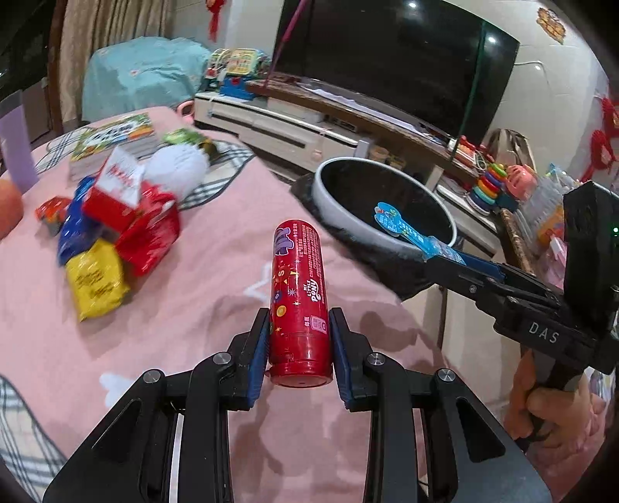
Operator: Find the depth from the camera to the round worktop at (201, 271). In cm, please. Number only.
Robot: 19.1
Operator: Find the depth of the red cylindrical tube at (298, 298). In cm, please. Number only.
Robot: 10.5
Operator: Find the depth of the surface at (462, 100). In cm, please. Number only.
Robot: 71.0
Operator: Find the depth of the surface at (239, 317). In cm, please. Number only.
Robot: 17.1
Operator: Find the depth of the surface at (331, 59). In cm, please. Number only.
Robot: 92.4
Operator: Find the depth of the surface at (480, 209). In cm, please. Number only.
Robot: 79.6
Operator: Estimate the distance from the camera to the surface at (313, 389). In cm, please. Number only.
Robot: 14.4
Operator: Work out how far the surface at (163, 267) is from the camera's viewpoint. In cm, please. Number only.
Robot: 18.4
